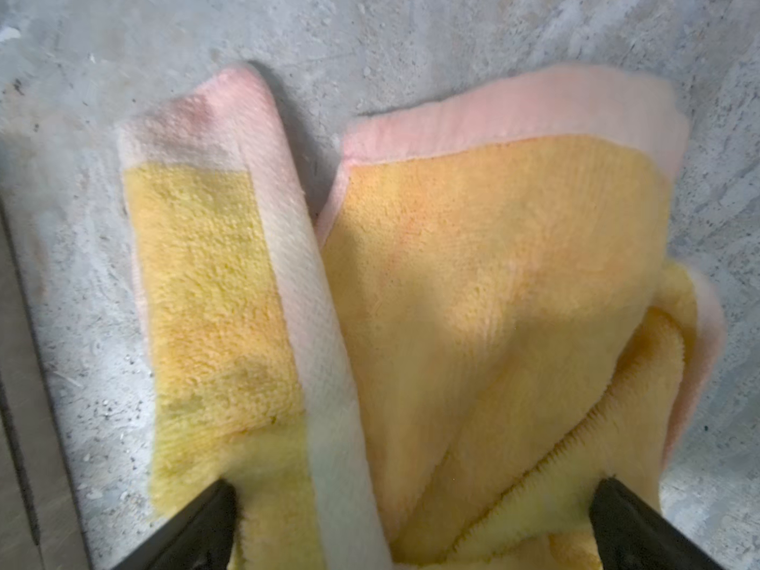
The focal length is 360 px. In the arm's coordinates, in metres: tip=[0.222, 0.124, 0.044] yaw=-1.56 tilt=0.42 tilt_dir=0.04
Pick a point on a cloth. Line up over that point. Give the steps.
Cloth: pixel (416, 368)
Going straight down, the gripper lands at: (427, 504)
Error right in the image ≈ -0.003 m
Error up in the image ≈ 0.032 m
Image right, in the arm's axes = (cos(yaw), sin(yaw)) = (cos(-1.56), sin(-1.56)) = (0.011, -1.000)
Image up, in the arm's axes = (-sin(yaw), cos(yaw)) = (1.000, 0.011)
Move = error right * image right + error up * image up = -0.003 * (0.011, -1.000) + 0.032 * (1.000, 0.011) = (0.032, 0.003) m
Goal = tip + move = (0.222, 0.124) + (0.032, 0.003) = (0.254, 0.127) m
Length of the move = sqrt(0.032^2 + 0.003^2) = 0.032 m
Already lined up (within 0.02 m)? 0.032 >= 0.02, so no
